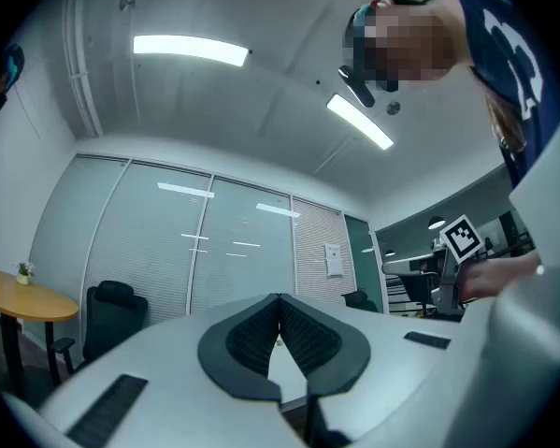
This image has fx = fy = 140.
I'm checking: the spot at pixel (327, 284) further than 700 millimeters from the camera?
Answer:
yes
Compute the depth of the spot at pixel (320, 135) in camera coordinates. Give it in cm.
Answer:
236.6 centimeters
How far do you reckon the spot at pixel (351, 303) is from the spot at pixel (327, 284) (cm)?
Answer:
47.1 centimeters
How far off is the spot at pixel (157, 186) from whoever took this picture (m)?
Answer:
1.217 meters
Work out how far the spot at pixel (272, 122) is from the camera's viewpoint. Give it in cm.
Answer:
213.7 centimeters
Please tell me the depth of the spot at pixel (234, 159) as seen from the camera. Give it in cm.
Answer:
182.0 centimeters
